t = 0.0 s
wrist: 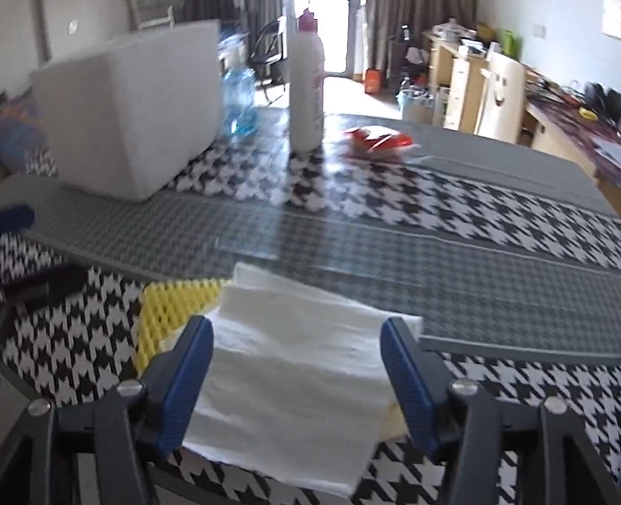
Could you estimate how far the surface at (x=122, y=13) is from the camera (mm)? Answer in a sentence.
I'd estimate 2267 mm.
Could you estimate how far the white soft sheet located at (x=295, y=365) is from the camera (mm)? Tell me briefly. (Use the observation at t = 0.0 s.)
Maybe 144 mm.
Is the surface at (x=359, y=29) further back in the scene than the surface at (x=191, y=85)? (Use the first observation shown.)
Yep.
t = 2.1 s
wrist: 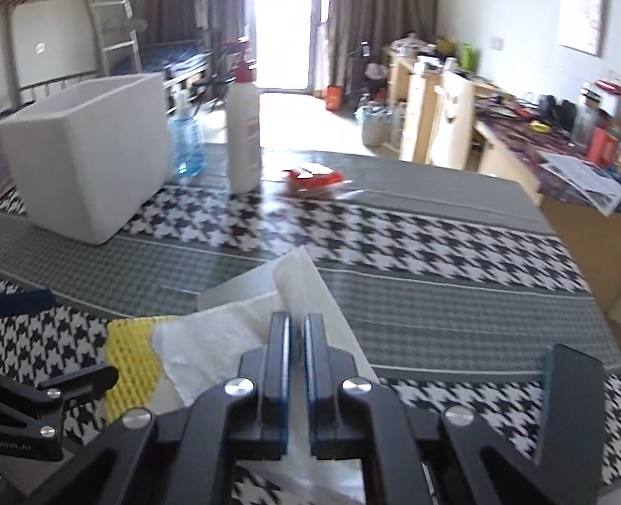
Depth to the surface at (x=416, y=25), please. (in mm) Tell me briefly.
About 2876 mm.
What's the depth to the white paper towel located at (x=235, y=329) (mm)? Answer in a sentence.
That's 135 mm.
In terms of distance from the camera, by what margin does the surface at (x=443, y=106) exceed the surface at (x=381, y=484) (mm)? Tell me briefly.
Just about 1089 mm.
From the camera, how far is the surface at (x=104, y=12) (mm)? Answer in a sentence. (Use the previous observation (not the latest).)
The depth is 2032 mm.
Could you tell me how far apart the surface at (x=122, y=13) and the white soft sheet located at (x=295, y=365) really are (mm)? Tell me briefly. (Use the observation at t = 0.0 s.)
3671 mm or so.
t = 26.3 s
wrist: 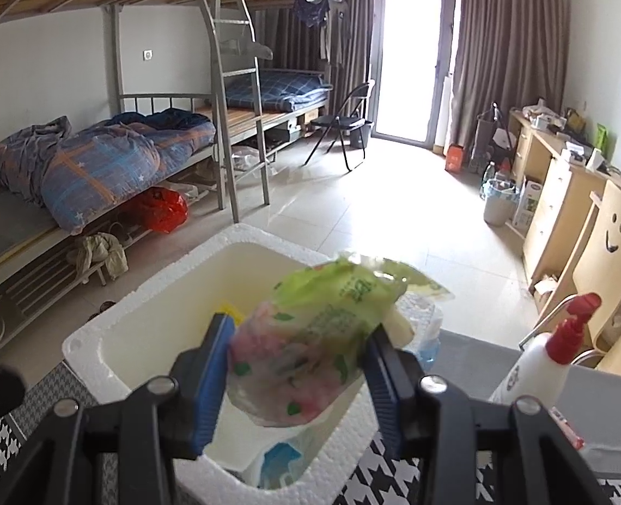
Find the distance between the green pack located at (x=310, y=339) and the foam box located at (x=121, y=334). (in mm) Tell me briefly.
Somewhere around 141 mm.
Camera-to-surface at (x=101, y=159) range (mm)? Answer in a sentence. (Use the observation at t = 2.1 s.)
The surface at (x=101, y=159) sits about 298 mm away.
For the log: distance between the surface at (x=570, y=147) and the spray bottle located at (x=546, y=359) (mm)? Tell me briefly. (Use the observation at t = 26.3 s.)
Approximately 1671 mm.
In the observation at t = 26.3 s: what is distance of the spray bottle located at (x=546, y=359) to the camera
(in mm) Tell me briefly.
Approximately 187 mm.
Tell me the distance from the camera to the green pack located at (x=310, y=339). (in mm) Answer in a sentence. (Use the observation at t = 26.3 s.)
It's about 110 mm away.
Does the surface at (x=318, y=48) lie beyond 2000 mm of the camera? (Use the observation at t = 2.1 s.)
Yep.
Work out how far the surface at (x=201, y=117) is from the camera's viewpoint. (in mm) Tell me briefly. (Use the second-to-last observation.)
2906 mm.
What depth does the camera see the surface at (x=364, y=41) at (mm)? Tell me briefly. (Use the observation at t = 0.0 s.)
Roughly 3125 mm.
